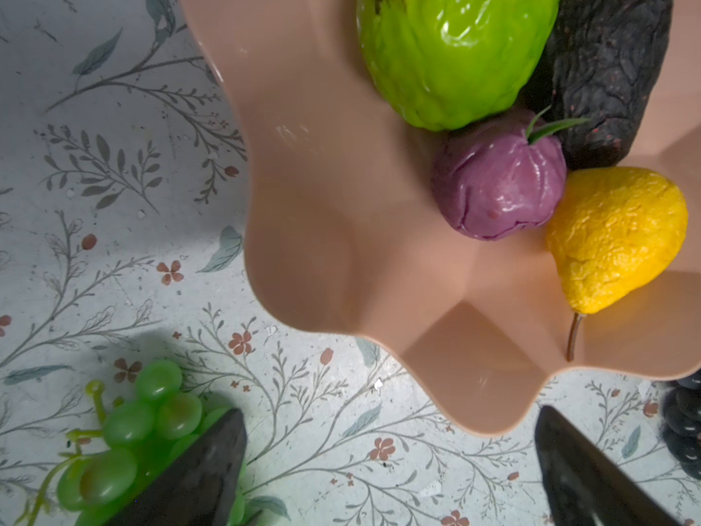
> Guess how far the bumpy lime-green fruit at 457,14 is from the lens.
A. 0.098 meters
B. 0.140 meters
A.
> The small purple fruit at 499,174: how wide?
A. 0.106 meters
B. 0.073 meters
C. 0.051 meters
C.
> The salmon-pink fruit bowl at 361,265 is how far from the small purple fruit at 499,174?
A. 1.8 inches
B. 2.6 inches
B.
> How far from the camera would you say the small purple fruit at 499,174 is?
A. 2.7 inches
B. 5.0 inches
B.
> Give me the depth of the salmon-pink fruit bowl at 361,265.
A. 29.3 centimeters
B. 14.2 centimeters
B.
